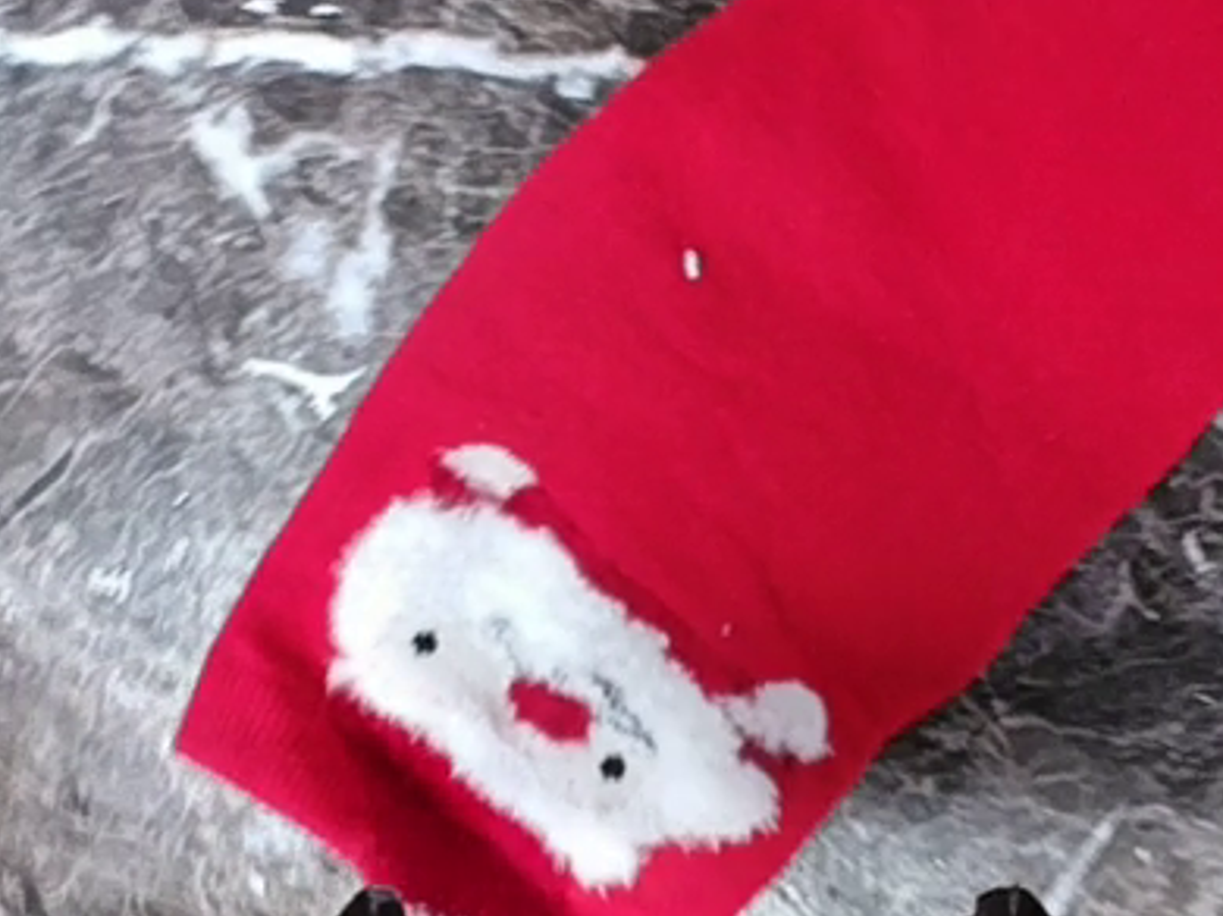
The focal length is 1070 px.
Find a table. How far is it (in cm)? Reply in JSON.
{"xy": [26, 274], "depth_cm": 14.3}
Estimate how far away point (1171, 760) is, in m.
0.133
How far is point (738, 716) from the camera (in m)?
0.132
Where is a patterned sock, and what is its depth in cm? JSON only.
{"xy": [967, 305], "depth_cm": 12.2}
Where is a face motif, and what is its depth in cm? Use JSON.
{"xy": [544, 672], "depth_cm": 13.5}
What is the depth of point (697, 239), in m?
0.125
